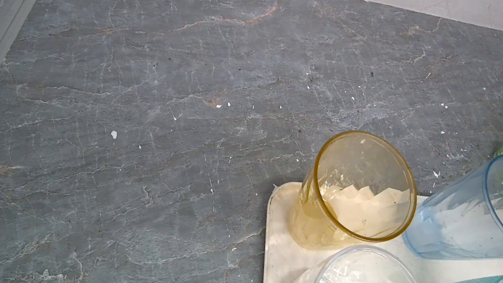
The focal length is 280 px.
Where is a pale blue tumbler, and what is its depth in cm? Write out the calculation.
Location: (470, 219)
Opposite edges: (485, 163), (488, 257)
Span in the image = √((488 − 485)² + (257 − 163)²) = 94 px
Actual span ≈ 8.0 cm
Distance = focal length × actual span ÷ span in the image = 280 × 8.0 ÷ 94 = 23.8 cm
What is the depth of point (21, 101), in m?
0.33
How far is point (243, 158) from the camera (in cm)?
35.3
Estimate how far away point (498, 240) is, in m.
0.23
